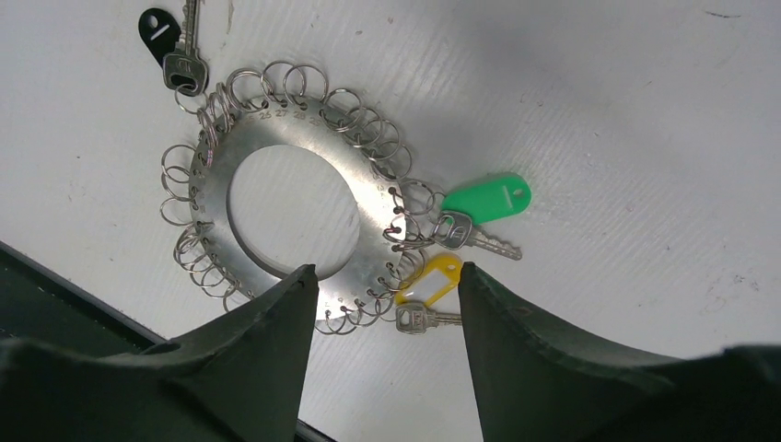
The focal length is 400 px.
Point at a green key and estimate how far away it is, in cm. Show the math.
Pixel: (497, 198)
Endpoints: (449, 210), (529, 188)
Size in pixels = √((529 − 449)² + (210 − 188)²) = 83 px
Physical size ≈ 4.4 cm
Distance = focal length × physical size ÷ size in pixels = 400 × 4.4 ÷ 83 = 21.2 cm
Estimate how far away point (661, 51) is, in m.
0.179
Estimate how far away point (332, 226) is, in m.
0.241
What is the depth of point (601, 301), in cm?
22.6
